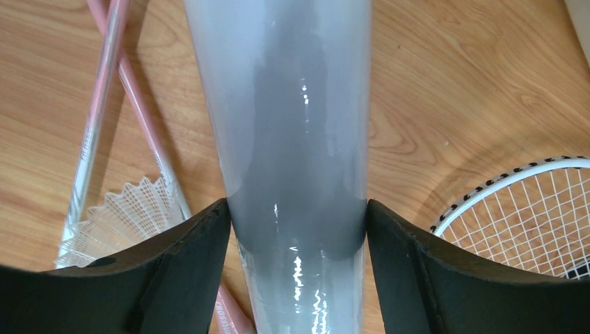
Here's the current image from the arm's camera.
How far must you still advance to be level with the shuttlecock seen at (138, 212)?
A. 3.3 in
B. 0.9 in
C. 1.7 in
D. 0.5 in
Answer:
D
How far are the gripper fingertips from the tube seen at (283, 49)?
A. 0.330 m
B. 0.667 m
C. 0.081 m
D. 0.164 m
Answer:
C
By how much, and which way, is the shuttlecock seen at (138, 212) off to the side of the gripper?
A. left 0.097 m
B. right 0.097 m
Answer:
A
